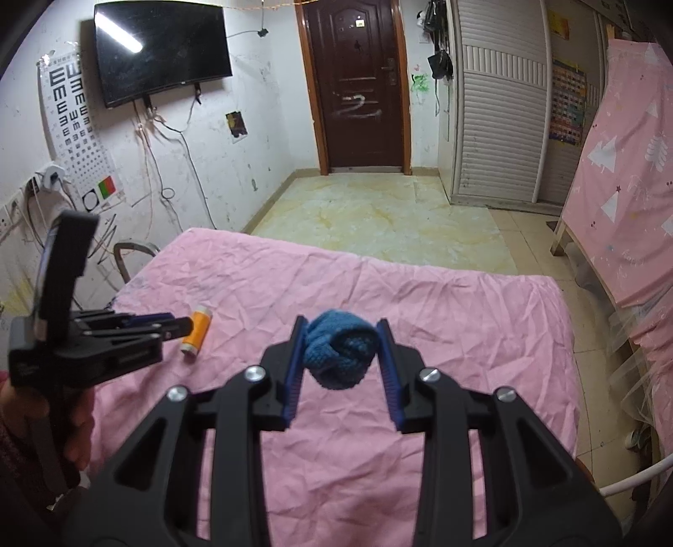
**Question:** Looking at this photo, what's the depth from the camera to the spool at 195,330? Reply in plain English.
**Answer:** In camera coordinates, the spool at 195,330 has a depth of 0.23 m.

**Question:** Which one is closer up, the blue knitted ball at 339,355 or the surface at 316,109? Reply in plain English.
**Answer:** Between the blue knitted ball at 339,355 and the surface at 316,109, the one more in the foreground is the blue knitted ball at 339,355.

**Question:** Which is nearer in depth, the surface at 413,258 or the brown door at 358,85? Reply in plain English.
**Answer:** Weighing the surface at 413,258 against the brown door at 358,85 for camera distance, the nearer is the surface at 413,258.

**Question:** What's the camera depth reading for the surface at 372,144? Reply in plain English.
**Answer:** Relative to the camera, the surface at 372,144 sits at a depth of 2.26 m.

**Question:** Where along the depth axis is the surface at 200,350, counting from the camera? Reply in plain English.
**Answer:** The distance from the camera to the surface at 200,350 comes out to 0.22 m.

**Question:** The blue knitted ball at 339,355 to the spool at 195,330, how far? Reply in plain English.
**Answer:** Taking depth into account, the blue knitted ball at 339,355 and the spool at 195,330 are 0.20 m apart.

